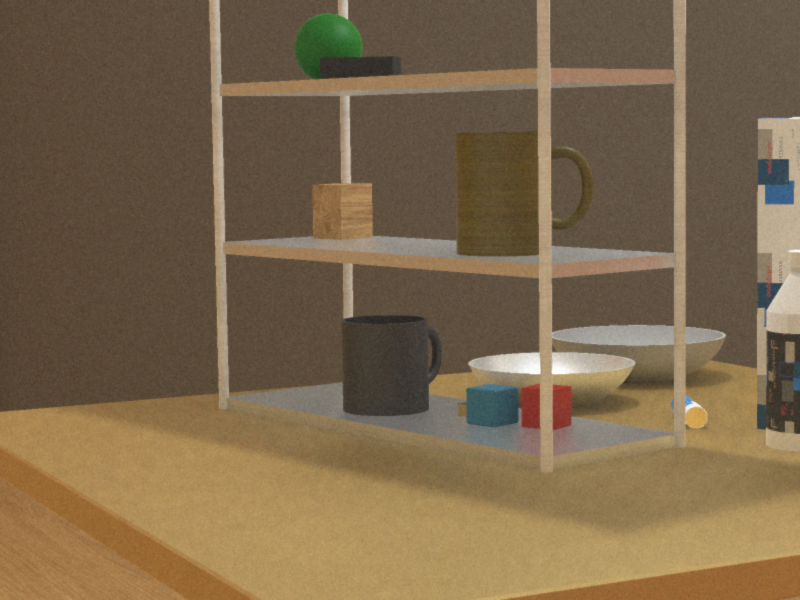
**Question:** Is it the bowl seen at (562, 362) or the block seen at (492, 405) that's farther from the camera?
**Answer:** the bowl

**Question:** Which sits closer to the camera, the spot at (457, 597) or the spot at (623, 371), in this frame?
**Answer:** the spot at (457, 597)

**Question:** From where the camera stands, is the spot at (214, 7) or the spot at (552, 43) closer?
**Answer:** the spot at (214, 7)

